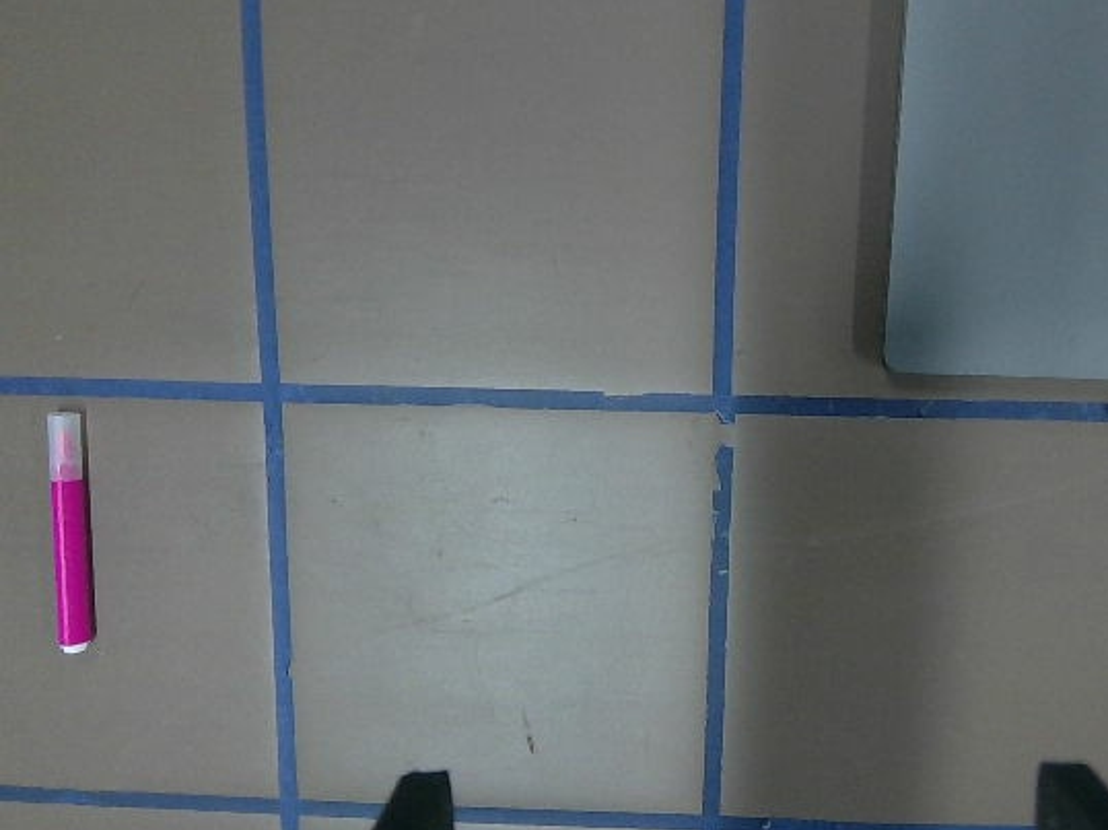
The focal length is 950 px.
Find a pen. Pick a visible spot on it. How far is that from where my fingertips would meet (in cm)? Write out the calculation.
Where the fingertips would meet: at (738, 787), depth ~ 16.0 cm
Pen: at (75, 561), depth ~ 51.9 cm
Ahead = object depth - fingertip depth = 51.9 - 16.0 = 35.9 cm
Right of the fingertips ~ -33.3 cm
Down from the fingertips ~ 0.6 cm
Distance = sqrt(ahead**2 + right**2 + down**2) = sqrt(35.9**2 + (-33.3)**2 + 0.6**2) = 49.0 cm
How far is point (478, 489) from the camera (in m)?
0.513
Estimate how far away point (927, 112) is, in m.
0.464
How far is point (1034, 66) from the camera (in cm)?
45.7
